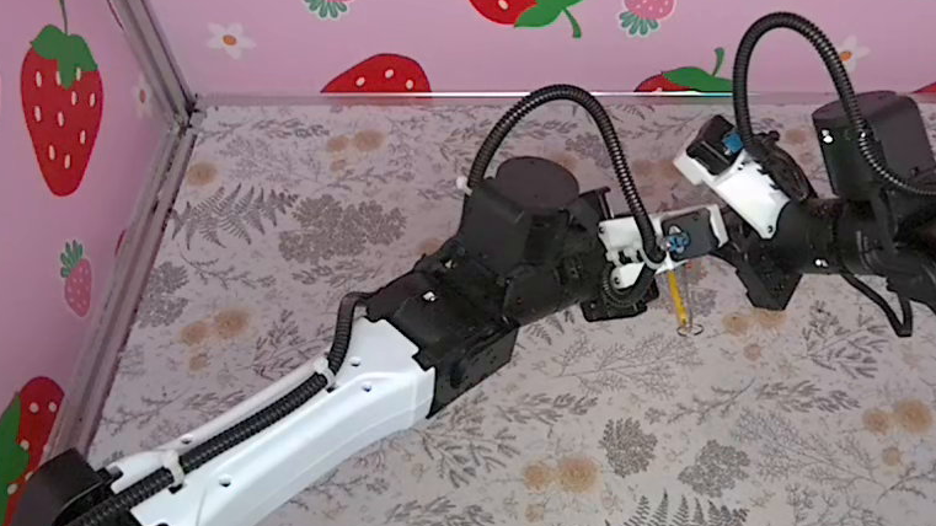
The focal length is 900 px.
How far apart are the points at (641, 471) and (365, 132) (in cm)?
58.3
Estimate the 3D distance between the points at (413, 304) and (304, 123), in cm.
70.8
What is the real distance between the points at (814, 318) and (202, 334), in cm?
69.4
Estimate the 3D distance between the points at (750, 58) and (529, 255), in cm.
19.6
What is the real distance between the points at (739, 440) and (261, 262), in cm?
59.0
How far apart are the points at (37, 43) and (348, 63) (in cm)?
38.7
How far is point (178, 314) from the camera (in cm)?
103.4
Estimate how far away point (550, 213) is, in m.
0.582
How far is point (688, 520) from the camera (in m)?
0.878
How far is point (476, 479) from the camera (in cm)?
90.6
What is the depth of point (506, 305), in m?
0.601
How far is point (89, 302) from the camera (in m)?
1.057
